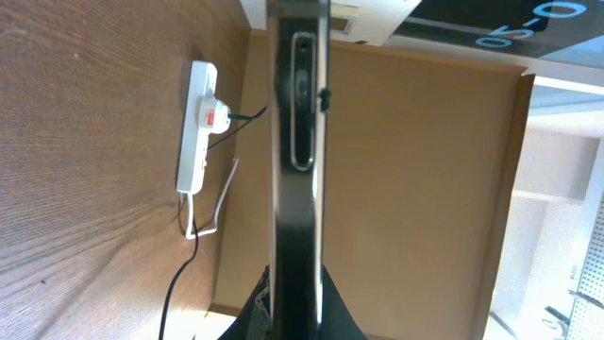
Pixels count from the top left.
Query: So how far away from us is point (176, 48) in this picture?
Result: Roughly 40.4 centimetres
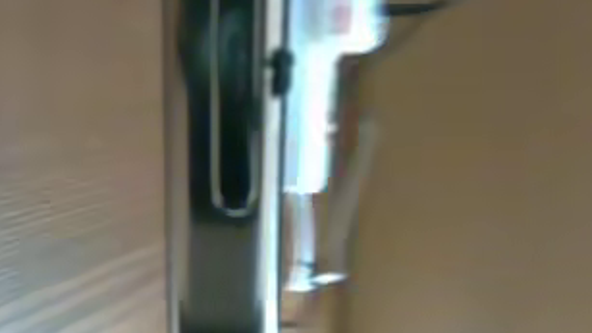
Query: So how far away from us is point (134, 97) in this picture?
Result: Roughly 24.9 centimetres
